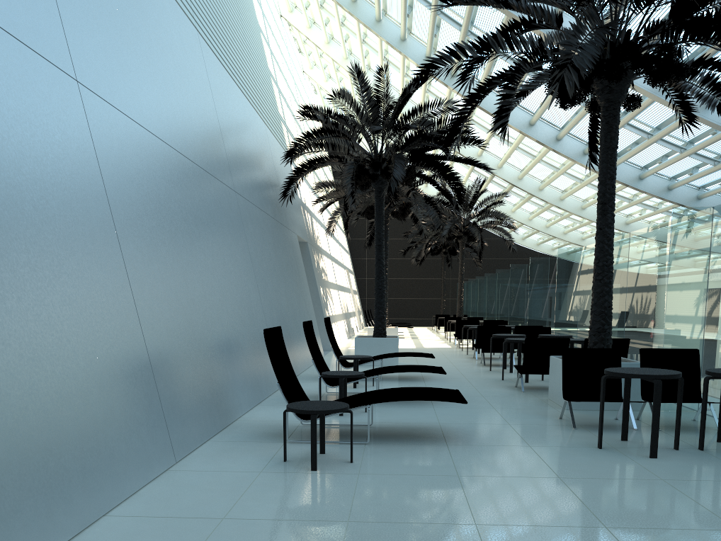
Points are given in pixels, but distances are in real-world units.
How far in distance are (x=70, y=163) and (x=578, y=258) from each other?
11305 mm

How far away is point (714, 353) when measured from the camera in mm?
7717

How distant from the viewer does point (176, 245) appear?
22.4 ft

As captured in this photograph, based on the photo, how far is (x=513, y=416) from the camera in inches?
298

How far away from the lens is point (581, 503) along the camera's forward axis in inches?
164

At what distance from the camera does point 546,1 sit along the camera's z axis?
951 cm

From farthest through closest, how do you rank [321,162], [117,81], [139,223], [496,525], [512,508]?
[321,162]
[117,81]
[139,223]
[512,508]
[496,525]

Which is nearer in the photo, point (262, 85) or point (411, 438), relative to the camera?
point (411, 438)

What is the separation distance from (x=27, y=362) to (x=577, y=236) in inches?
1239

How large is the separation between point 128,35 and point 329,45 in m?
21.2

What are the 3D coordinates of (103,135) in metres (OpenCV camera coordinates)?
(-2.23, -1.14, 5.66)

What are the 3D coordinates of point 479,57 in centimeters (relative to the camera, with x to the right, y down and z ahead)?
(178, -314, 1001)

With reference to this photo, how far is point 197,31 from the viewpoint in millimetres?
10724

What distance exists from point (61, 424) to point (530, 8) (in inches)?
303

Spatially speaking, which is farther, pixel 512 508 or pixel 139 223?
pixel 139 223

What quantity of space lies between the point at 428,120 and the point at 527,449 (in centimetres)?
859

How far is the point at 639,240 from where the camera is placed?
34.5ft

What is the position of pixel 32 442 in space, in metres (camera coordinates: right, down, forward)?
(-1.86, 0.96, 3.39)

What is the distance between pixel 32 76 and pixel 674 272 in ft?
24.2

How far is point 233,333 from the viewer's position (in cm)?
813

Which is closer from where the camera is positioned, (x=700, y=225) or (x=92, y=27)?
(x=92, y=27)

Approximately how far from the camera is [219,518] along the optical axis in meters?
3.83

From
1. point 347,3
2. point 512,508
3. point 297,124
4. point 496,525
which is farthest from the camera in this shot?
point 297,124
